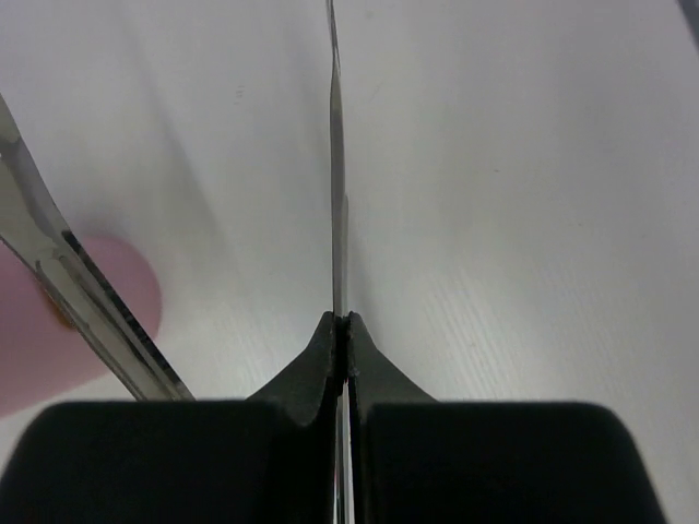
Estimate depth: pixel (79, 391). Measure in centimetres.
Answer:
32.4
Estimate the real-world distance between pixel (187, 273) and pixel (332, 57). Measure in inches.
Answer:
7.3
